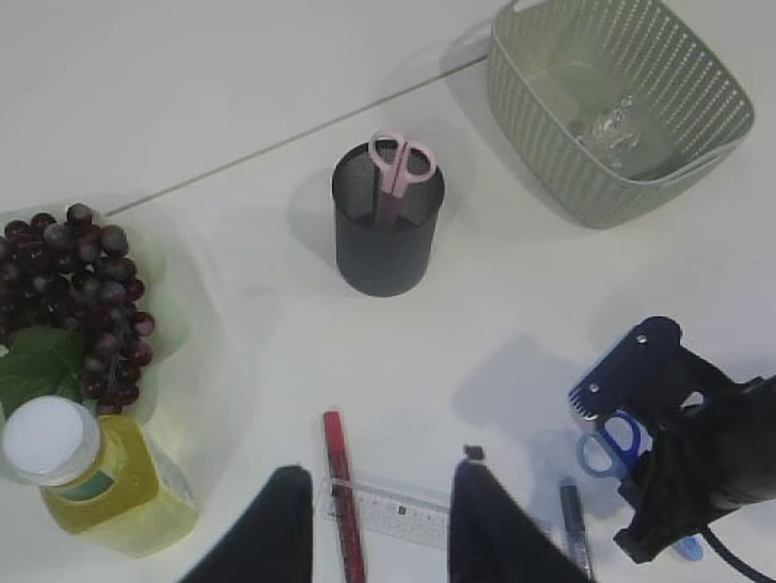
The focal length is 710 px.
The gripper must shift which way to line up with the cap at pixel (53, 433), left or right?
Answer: Relative to my fingers, the cap at pixel (53, 433) is on my left.
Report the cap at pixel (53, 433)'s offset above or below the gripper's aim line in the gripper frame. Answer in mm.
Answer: In the gripper's frame, the vertical correction needed to align with the cap at pixel (53, 433) is 96 mm down.
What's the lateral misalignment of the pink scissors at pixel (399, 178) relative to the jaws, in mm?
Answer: The TCP must translate sideways to align with the pink scissors at pixel (399, 178), by 18 mm right.
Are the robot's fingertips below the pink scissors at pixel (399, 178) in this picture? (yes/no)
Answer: Yes.
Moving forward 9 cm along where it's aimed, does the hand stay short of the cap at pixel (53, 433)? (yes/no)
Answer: Yes.
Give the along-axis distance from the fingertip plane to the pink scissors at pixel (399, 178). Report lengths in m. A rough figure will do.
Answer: The approach depth from the fingertips to the pink scissors at pixel (399, 178) is about 0.45 m.
